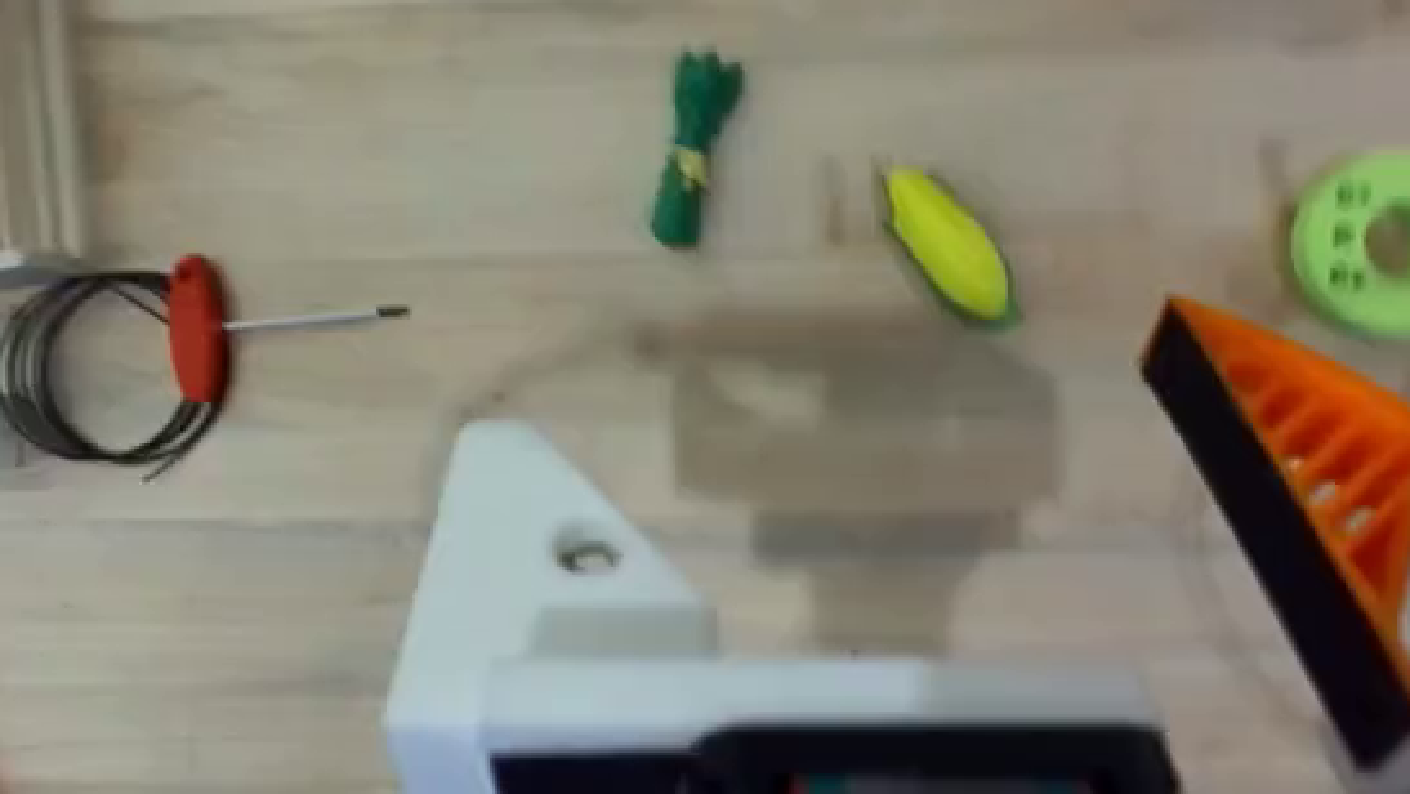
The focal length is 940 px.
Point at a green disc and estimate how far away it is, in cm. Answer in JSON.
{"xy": [1395, 199], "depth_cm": 46.3}
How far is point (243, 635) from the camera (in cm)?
49.6
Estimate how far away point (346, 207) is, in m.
0.534
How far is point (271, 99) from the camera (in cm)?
54.9
